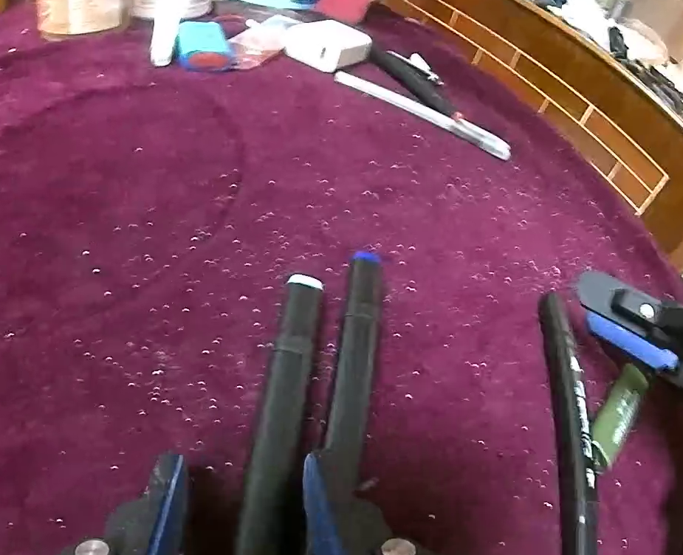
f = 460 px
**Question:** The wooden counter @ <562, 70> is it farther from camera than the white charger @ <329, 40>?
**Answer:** Yes

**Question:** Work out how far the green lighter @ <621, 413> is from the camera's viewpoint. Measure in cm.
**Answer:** 19.0 cm

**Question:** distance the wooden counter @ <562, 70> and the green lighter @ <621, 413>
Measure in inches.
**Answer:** 34.3 in

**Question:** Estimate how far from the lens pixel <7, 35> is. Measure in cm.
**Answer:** 27.7 cm

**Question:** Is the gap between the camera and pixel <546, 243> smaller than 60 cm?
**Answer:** Yes

